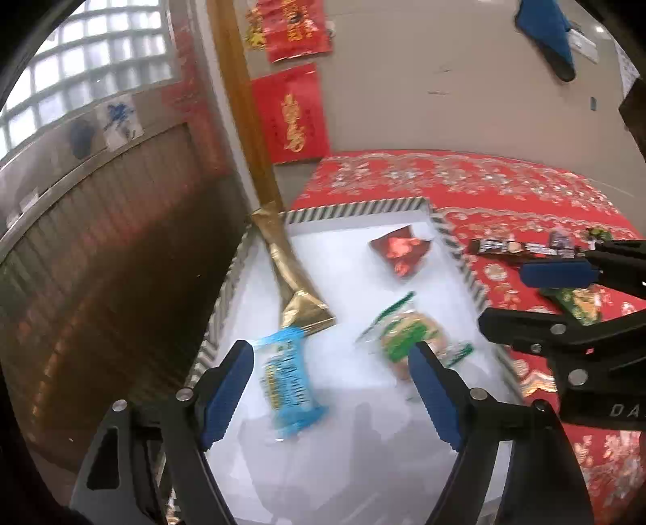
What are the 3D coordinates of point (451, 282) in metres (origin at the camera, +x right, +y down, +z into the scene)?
(0.122, 0.005, 0.224)

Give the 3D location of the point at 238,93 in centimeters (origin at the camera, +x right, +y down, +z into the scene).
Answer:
(-22.0, -44.6, 45.0)

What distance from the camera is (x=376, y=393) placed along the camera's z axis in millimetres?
164

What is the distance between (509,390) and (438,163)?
0.484 m

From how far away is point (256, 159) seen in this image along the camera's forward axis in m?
0.582

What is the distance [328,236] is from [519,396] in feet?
0.868

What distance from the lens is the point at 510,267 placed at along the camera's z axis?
0.227 meters

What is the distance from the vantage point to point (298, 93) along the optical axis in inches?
19.15

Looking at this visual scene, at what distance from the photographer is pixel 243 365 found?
98 millimetres

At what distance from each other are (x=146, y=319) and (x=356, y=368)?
35.4 centimetres

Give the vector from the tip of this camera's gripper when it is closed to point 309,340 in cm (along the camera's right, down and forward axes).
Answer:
(-1.7, 1.9, 7.5)

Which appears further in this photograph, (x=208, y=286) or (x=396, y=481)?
(x=208, y=286)

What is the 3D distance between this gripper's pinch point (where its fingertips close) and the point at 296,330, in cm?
7.0

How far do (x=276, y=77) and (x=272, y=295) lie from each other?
56.7 centimetres

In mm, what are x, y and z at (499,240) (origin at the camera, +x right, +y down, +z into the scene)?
(201, -44, 240)

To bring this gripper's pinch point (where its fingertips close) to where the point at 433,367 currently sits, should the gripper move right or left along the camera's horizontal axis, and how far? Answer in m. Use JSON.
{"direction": "right", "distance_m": 0.042}

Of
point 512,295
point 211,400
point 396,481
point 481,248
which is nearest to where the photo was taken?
point 211,400

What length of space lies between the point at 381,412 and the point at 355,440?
0.090 ft

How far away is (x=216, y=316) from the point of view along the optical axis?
0.637 feet

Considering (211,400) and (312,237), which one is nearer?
(211,400)

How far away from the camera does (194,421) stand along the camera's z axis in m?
0.062

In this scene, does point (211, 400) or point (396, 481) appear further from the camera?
point (396, 481)

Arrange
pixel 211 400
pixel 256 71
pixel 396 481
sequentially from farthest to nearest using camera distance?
1. pixel 256 71
2. pixel 396 481
3. pixel 211 400

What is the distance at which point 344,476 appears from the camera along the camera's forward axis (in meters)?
0.124

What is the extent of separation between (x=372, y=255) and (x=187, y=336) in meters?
0.390

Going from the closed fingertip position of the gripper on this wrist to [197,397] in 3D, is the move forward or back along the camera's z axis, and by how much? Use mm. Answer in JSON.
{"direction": "back", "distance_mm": 61}

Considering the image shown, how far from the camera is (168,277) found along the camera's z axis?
1.243ft
